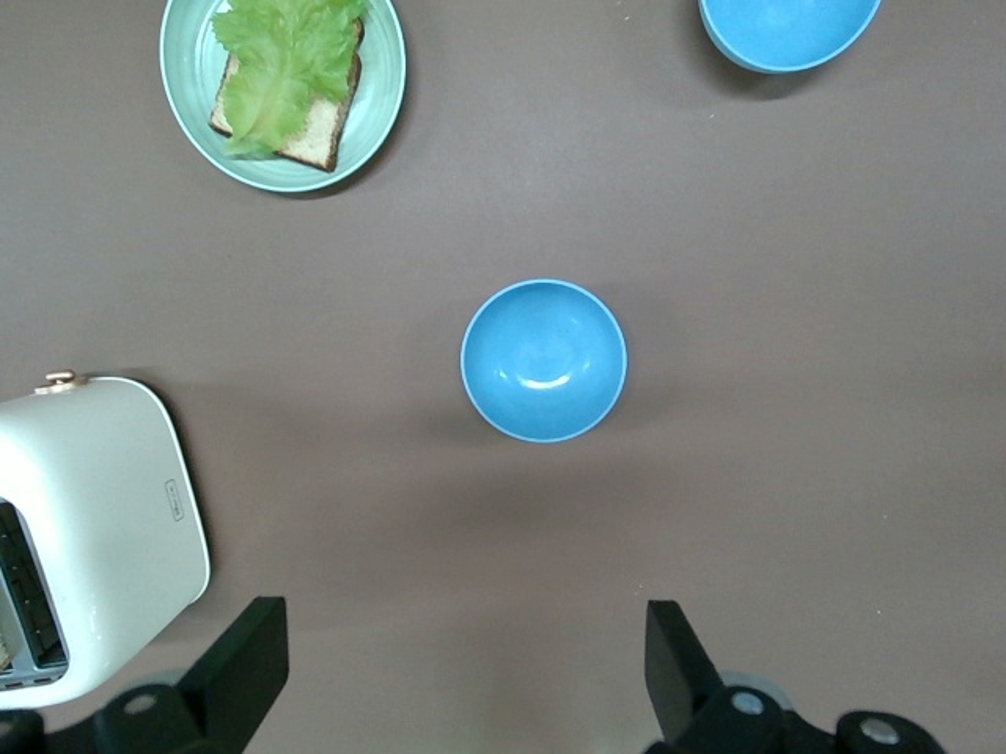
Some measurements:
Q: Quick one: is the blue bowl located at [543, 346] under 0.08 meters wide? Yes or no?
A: No
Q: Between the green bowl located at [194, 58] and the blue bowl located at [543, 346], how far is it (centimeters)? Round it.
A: 38 centimeters
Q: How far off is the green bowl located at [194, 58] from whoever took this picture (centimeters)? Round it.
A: 50 centimeters
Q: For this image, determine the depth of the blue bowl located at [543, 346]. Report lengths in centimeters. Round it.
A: 53 centimeters
